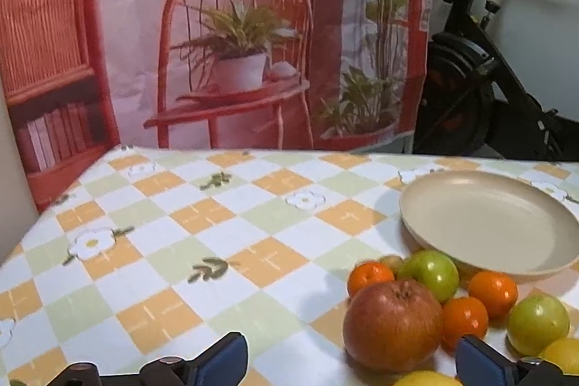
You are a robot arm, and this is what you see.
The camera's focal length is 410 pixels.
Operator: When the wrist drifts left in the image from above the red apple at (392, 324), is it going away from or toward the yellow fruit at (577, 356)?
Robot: Away from.
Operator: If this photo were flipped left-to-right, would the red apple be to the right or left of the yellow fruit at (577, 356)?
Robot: Right.
